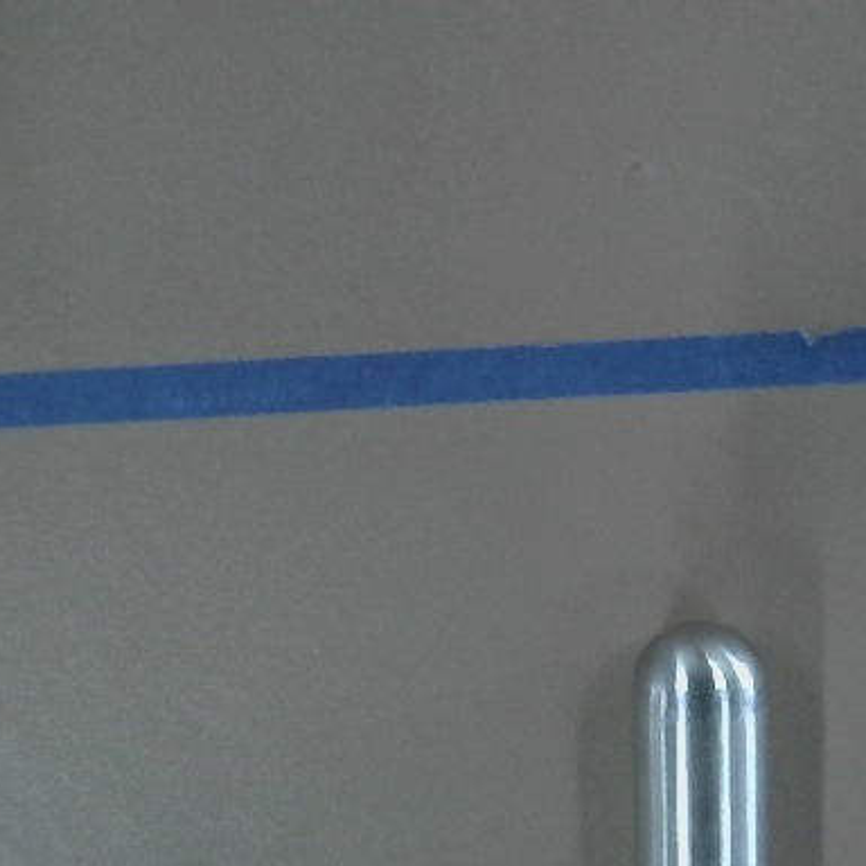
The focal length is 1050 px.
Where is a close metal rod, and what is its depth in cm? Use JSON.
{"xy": [700, 677], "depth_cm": 18.6}
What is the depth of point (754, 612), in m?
0.198
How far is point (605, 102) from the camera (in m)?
0.176
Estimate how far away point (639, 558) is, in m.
0.196
